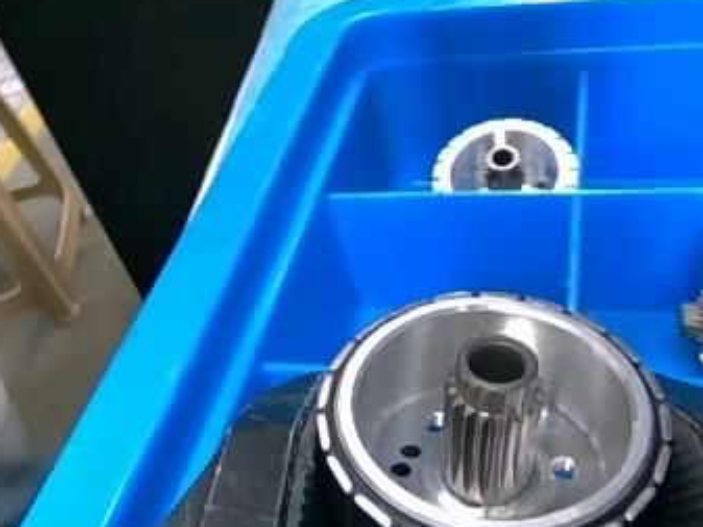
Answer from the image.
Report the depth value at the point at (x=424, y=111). about 20.5 centimeters
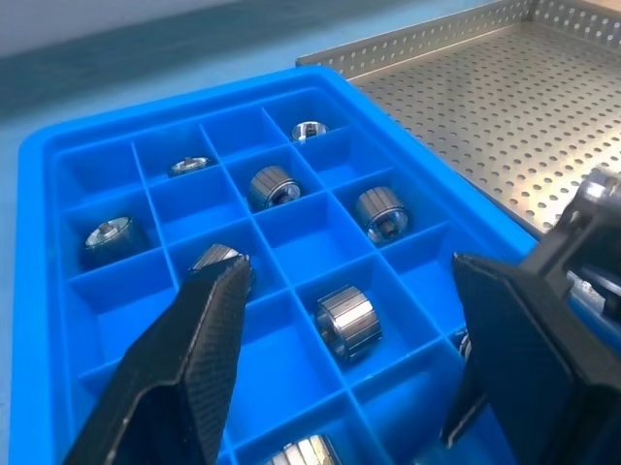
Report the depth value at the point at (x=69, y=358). about 16.0 centimeters
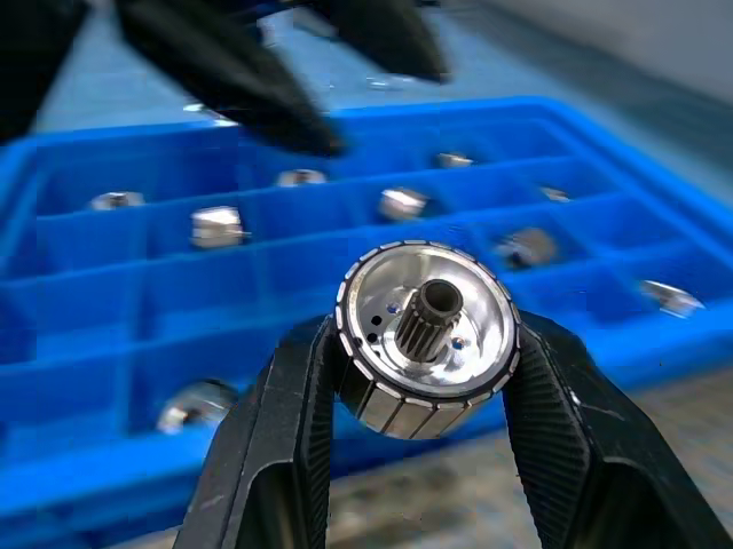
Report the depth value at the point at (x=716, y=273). about 20.3 centimeters
